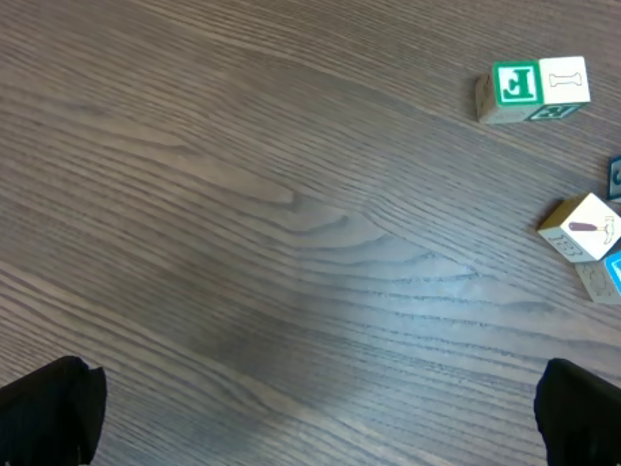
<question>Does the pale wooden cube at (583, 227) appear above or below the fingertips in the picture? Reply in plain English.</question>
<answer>The pale wooden cube at (583, 227) appears above the fingertips in the picture.</answer>
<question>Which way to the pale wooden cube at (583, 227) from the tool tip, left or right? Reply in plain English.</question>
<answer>I'd say right.</answer>
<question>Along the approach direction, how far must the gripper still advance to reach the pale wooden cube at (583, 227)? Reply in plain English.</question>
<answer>6.6 inches ahead.</answer>
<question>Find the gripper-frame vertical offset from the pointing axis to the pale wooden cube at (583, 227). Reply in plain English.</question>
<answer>Move 1.7 inches down.</answer>
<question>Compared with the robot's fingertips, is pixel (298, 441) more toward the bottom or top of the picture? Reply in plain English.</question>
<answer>Pixel (298, 441) is closer to the bottom edge than the robot's fingertips.</answer>
